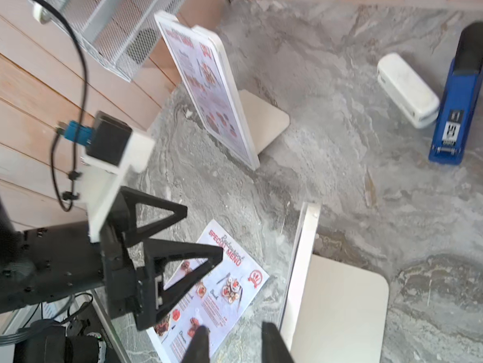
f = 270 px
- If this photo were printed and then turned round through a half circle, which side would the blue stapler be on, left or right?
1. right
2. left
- 2
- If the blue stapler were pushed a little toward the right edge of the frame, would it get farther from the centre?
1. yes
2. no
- 1
